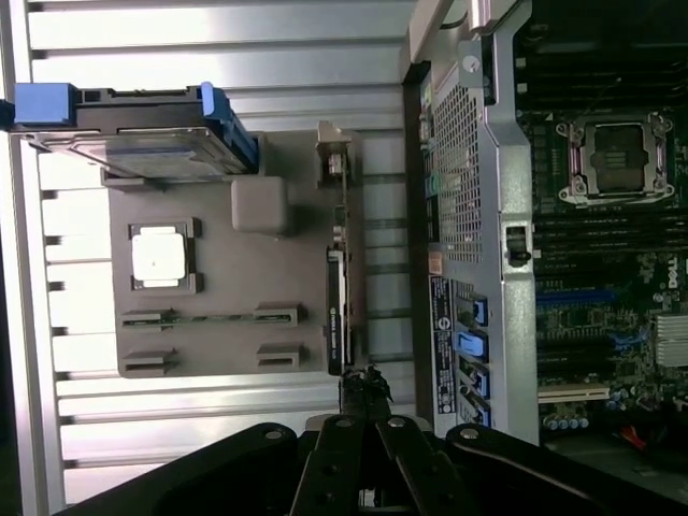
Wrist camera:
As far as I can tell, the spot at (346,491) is 77 mm from the camera.
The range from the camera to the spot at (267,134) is 363 mm.
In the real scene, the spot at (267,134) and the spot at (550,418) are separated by 346 mm, point to point.
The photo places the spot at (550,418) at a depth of 363 mm.
